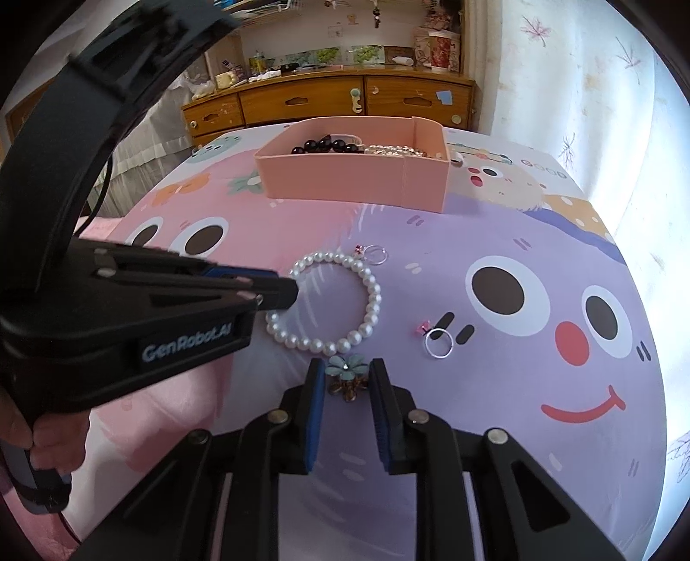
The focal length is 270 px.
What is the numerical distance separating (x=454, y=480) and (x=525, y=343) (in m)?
0.116

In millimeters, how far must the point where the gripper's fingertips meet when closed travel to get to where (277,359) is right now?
41

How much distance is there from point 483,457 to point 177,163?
58.16 inches

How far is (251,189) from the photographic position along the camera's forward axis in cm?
26.2

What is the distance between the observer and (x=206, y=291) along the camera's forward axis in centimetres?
7.8

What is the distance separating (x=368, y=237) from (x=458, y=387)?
0.407ft

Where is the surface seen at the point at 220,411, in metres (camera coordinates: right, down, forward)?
(-0.069, 0.062, 0.124)

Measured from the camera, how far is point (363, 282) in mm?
166

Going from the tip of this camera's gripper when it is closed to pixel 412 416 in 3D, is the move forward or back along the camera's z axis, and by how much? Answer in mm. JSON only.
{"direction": "back", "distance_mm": 51}

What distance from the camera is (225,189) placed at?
0.891ft

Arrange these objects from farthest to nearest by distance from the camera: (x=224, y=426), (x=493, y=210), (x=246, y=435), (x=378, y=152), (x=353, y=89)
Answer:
(x=353, y=89) > (x=378, y=152) > (x=493, y=210) > (x=224, y=426) > (x=246, y=435)

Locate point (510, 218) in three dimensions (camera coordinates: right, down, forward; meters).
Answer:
(0.152, -0.073, 0.202)

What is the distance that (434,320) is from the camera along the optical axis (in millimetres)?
147

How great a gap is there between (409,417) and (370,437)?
4.5 centimetres

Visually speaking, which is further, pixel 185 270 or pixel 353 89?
pixel 353 89

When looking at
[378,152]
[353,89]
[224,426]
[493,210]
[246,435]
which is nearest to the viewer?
[246,435]

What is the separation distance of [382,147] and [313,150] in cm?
7.6

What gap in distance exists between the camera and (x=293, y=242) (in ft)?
0.651

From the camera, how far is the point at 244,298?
3.33 inches

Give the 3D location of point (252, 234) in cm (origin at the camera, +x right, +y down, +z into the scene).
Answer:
(-8.0, -5.3, 21.0)

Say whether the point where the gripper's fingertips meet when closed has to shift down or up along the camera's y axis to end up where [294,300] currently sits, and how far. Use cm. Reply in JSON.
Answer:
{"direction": "up", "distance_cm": 3.5}

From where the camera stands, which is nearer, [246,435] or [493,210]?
[246,435]

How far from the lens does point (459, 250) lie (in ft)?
0.589

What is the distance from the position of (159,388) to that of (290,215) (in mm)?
173

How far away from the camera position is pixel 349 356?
0.138 m

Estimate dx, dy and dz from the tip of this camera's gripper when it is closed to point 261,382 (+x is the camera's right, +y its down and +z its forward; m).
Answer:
(-0.047, 0.010, 0.003)

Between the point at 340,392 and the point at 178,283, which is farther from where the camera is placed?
the point at 340,392
